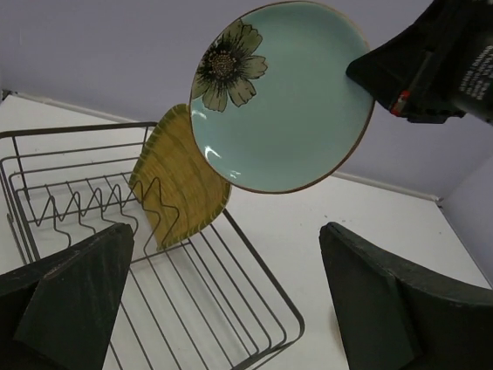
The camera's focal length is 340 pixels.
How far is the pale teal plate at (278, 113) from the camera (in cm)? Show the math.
Physical size ≈ 19.0 cm
Opposite edges: (272, 4), (290, 191)
Size in pixels = sqrt((290 - 272)^2 + (191 - 4)^2) = 188 px
Distance = focal length * physical size / size in pixels = 340 * 19.0 / 188 = 34.4 cm
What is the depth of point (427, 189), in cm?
100.1
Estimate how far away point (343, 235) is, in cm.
12.4
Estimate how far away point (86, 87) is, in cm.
69.3
